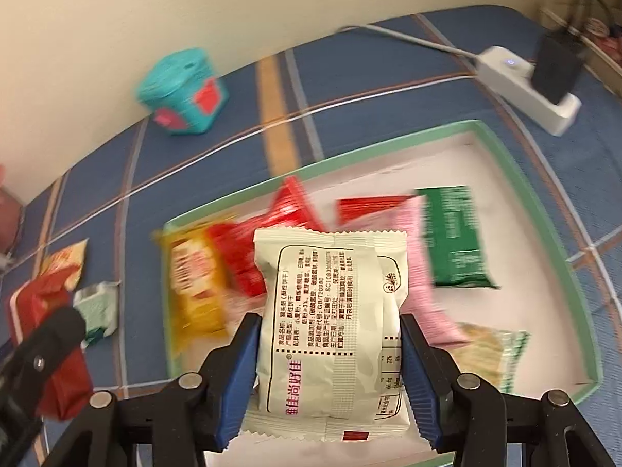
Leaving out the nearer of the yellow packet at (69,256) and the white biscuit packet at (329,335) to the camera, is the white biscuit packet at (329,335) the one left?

No.

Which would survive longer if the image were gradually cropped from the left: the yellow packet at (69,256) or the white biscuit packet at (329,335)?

The white biscuit packet.

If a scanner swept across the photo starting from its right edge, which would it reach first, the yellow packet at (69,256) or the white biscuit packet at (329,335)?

The white biscuit packet.

